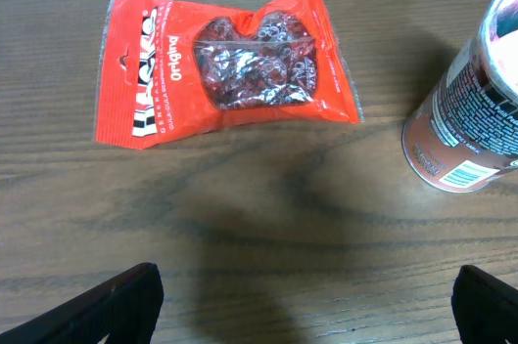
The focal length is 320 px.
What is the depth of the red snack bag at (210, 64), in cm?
20.8
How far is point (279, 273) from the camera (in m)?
0.187
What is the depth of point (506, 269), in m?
0.191
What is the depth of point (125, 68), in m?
0.208
